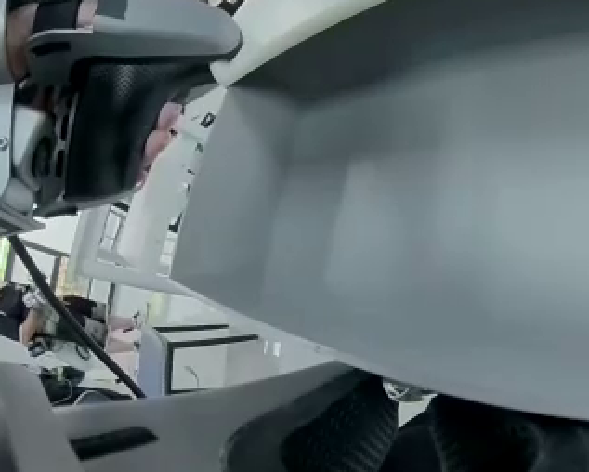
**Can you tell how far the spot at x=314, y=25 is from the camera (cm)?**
9.6 centimeters

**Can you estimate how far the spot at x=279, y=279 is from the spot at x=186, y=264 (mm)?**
50 millimeters

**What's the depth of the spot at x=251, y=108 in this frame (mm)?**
178 millimeters

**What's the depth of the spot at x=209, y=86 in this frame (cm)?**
16.9 centimeters

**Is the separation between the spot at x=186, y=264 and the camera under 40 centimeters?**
yep

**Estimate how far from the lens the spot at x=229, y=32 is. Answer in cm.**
13.4 centimeters

